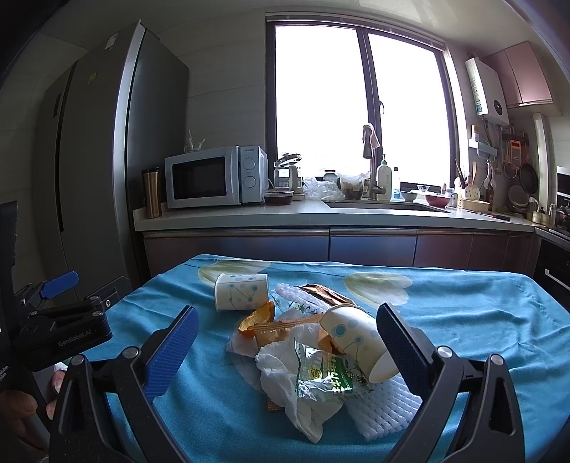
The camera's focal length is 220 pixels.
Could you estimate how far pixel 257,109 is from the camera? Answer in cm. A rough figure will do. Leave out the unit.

110

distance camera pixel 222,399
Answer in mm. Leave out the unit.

174

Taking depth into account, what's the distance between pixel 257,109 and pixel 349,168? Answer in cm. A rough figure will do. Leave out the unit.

66

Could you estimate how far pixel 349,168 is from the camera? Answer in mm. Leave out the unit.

1209

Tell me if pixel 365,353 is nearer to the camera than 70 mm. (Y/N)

N

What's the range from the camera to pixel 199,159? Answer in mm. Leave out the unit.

832

